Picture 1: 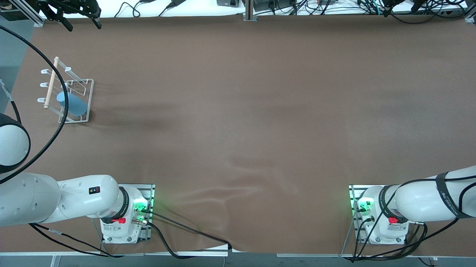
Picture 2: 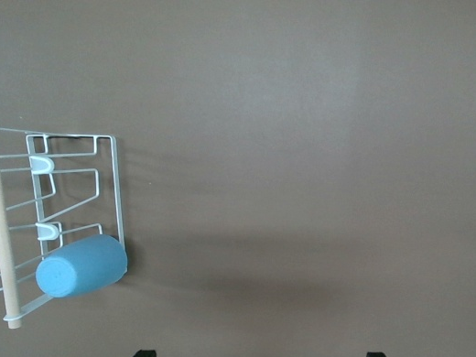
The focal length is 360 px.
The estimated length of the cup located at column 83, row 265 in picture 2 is 137 millimeters.
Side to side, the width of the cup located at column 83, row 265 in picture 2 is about 69 millimeters.
